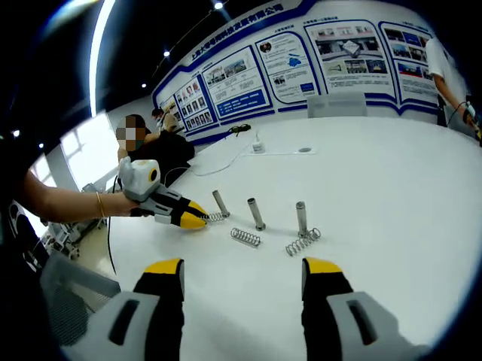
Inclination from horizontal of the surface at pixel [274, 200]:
0 deg
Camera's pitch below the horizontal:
25 deg
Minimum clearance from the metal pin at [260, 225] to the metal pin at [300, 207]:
5.8 centimetres
